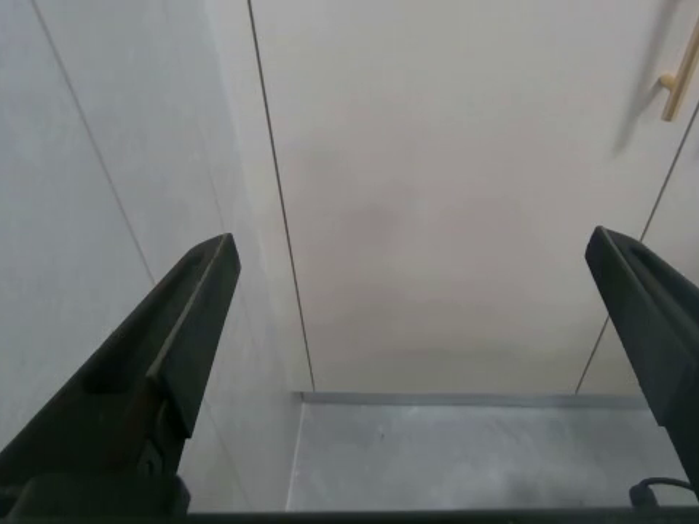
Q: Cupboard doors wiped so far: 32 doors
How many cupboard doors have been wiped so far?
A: So far, 32 doors have been wiped.
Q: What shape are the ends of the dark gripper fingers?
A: Tapered and angular
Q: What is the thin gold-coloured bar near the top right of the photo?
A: It is a handle on a cabinet door.
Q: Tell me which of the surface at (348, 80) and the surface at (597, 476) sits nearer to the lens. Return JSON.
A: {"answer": "surface at (348, 80)"}
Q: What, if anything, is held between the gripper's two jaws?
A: Nothing
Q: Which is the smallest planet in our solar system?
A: Mercury
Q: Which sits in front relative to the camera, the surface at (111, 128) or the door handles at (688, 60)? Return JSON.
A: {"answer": "surface at (111, 128)"}
